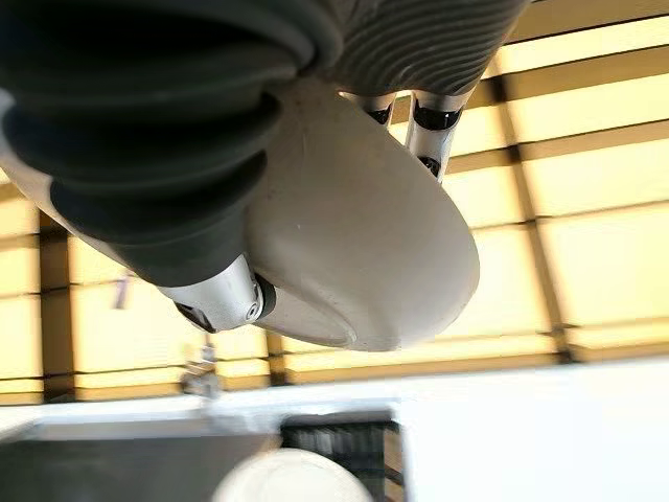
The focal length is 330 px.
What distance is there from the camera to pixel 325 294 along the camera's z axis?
13.3 centimetres

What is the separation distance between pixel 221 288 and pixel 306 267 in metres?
0.04

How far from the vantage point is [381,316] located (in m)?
0.14

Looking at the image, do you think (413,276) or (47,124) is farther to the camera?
(413,276)

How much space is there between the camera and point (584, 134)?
2.171 feet

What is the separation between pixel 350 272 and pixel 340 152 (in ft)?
0.14

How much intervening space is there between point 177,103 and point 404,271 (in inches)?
3.79

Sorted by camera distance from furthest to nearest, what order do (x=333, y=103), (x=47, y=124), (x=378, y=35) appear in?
(x=333, y=103)
(x=378, y=35)
(x=47, y=124)

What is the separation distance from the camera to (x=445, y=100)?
0.11 metres

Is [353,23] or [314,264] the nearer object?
[353,23]

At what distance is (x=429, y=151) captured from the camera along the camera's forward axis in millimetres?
140

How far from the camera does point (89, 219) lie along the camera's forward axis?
0.07m

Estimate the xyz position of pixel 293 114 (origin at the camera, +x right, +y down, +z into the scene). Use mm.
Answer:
(-9, -50, 111)

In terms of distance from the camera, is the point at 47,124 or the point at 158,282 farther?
the point at 158,282

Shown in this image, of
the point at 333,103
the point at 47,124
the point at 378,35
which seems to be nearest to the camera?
the point at 47,124

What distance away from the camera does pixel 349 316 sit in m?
0.14

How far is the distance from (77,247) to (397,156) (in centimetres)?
93.3

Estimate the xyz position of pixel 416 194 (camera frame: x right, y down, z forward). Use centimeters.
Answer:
(3.2, -2.4, 11.1)

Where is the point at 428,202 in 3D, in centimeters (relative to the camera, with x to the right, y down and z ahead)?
(3.7, -2.1, 11.2)

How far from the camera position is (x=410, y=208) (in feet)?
0.36

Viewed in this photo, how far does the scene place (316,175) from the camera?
0.12m

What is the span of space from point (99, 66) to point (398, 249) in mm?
93
